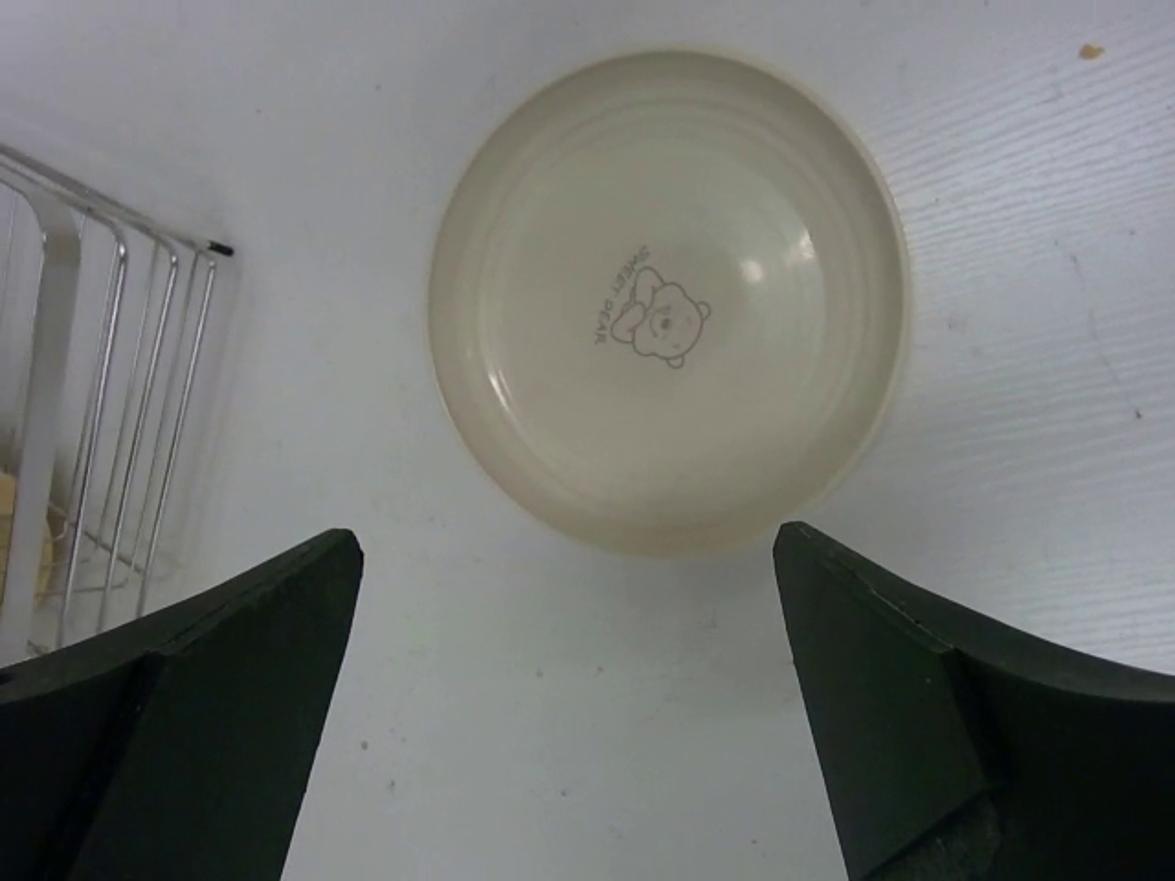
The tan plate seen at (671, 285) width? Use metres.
0.198 m or so.
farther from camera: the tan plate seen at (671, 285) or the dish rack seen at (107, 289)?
It would be the dish rack.
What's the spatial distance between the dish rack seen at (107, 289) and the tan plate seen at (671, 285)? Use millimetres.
Just about 345 mm.
